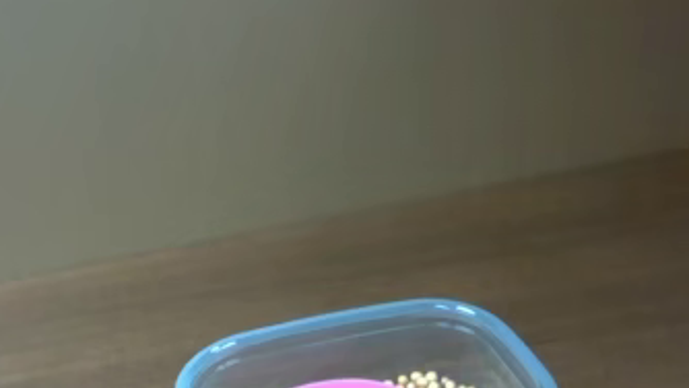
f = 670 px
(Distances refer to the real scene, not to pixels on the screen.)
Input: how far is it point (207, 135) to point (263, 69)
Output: Looks like 2.9in.
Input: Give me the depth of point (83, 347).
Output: I'd estimate 18.5in.
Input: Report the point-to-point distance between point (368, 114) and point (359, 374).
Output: roughly 12.6in
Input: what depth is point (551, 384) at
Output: Around 11.0in.
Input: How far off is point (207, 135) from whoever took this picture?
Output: Maybe 23.3in.
